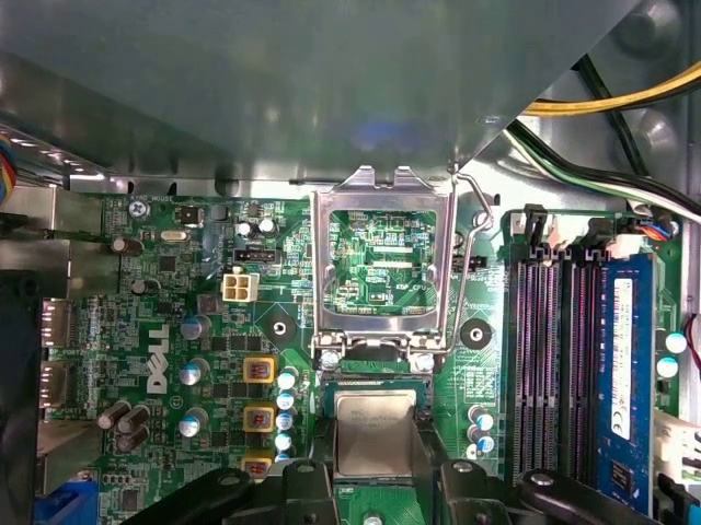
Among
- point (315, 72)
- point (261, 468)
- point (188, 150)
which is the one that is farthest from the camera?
point (261, 468)

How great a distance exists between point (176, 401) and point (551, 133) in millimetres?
184

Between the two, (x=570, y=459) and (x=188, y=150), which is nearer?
(x=188, y=150)

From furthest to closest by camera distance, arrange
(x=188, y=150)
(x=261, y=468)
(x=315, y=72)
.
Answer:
1. (x=261, y=468)
2. (x=188, y=150)
3. (x=315, y=72)

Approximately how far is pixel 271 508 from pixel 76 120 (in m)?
0.106

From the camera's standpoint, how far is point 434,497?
11.4cm

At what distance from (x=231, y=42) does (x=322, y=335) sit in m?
0.111

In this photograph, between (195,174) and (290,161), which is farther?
(195,174)

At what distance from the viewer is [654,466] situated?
0.502 ft

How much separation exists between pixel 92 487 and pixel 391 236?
14.8 cm

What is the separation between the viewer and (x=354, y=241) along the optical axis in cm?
16.7

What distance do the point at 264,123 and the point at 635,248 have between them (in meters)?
0.127

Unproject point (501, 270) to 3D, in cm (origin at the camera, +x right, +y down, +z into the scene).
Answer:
(5.8, 0.1, 16.8)

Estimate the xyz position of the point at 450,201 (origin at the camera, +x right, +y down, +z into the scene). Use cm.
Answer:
(3.2, -2.2, 14.1)

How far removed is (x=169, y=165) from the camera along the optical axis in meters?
0.155

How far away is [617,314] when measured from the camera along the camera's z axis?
149 mm

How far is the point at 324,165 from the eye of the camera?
148mm

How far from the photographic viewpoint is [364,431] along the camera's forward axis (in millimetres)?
159

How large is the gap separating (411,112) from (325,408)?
0.111 meters

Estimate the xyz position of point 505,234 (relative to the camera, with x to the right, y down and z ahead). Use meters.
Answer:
(0.060, -0.013, 0.168)

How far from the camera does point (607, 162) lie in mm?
177

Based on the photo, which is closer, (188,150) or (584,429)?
(188,150)

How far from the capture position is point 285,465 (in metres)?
0.117
